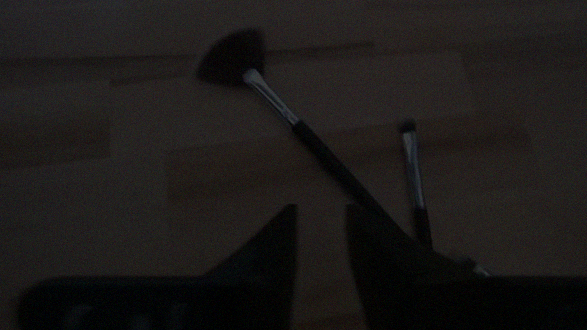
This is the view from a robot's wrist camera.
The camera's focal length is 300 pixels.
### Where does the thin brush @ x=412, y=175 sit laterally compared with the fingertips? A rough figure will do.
Looks like 52 mm right.

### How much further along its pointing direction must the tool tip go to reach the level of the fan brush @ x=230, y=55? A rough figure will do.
The fan brush @ x=230, y=55 is 84 mm ahead.

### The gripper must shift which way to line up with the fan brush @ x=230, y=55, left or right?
I'd say left.

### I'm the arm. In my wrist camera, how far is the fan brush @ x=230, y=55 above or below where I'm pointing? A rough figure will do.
Move 58 mm up.

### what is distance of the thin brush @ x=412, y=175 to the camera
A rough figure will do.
That's 157 mm.

